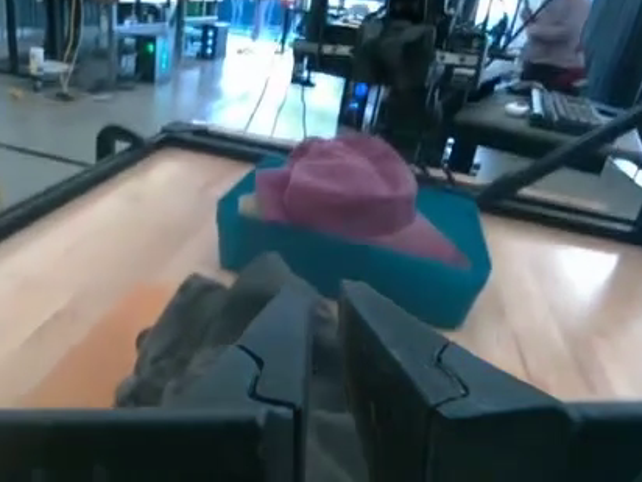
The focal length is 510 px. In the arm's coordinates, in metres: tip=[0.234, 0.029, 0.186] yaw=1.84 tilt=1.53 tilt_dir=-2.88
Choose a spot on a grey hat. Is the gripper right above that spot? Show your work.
Grey hat: at (200, 326)
Where the gripper would land: below the picture
Error right in the picture ≈ -0.036 m
Error up in the picture ≈ 0.156 m
Picture right, in the arm's axes = (cos(yaw), sin(yaw)) = (cos(1.84), sin(1.84)) = (-0.266, 0.964)
Picture up, in the arm's axes = (-sin(yaw), cos(yaw)) = (-0.964, -0.266)
Move = error right × picture right + error up × picture up = -0.036 × (-0.266, 0.964) + 0.156 × (-0.964, -0.266) = (-0.141, -0.076) m
New position = tip + move = (0.234, 0.029) + (-0.141, -0.076) = (0.093, -0.047) m
Length of the move = √((-0.141)² + (-0.076)²) = 0.160 m
Lined up (within 0.02 m)? 0.160 ≥ 0.02, so no
